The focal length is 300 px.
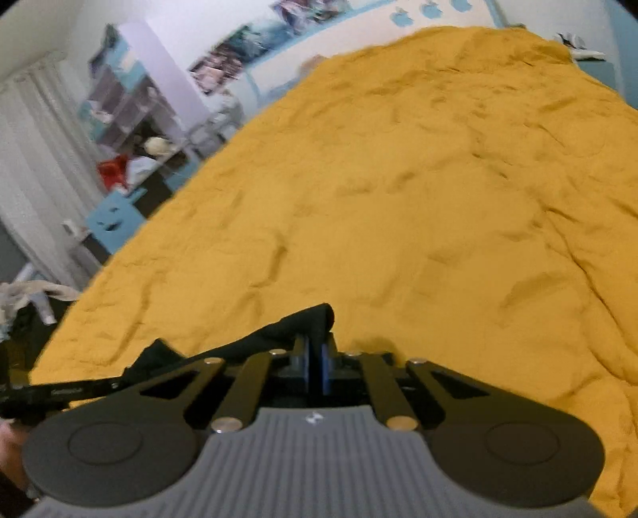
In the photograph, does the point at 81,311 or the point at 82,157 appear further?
the point at 82,157

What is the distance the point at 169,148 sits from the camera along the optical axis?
79.37 inches

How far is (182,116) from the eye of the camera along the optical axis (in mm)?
1964

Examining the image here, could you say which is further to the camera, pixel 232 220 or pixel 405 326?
pixel 232 220

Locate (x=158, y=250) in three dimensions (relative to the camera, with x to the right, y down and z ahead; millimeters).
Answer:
(-462, -51, 789)

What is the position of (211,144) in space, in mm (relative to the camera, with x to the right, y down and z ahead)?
(-763, -901, 1955)

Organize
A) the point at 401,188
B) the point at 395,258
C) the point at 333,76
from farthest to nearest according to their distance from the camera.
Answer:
the point at 333,76 > the point at 401,188 > the point at 395,258

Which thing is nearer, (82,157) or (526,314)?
(526,314)

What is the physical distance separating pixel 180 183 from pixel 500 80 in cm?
230.1

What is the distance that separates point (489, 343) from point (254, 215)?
1.781 feet

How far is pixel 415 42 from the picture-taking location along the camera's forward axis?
0.97 metres

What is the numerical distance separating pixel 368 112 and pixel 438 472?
970mm

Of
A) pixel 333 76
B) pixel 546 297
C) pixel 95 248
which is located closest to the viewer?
pixel 546 297

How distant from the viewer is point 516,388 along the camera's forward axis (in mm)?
165

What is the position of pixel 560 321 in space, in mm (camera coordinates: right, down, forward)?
(191, 42, 176)

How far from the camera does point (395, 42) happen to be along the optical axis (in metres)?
1.05

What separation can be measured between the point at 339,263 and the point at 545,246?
0.24 meters

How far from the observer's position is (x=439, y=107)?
0.61m

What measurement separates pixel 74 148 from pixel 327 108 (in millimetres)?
2799

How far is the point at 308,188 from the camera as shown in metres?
0.60

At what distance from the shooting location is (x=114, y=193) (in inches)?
72.09

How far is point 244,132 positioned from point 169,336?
109.0 cm

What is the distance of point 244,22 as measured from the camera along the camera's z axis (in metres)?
1.47
